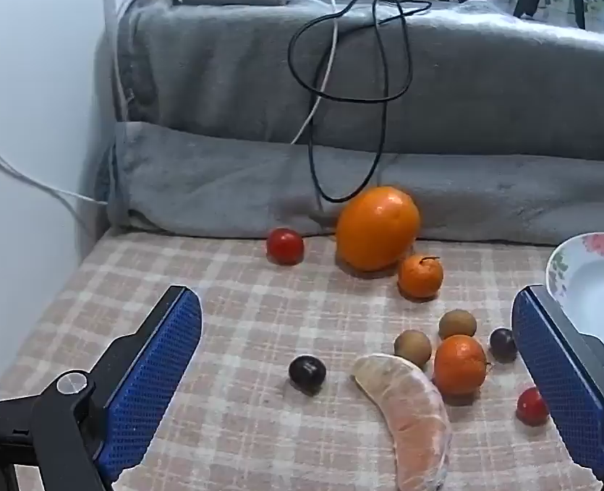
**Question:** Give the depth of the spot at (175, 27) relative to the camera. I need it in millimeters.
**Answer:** That's 383 millimeters.

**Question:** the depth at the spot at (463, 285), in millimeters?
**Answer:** Roughly 370 millimeters from the viewpoint.

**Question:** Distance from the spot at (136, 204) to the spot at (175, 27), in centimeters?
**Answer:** approx 17.5 centimeters

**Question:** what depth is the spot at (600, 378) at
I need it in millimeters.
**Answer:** 69 millimeters or so.

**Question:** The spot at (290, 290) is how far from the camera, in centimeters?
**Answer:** That's 37.2 centimeters.

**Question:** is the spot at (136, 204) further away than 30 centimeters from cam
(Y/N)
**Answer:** Y

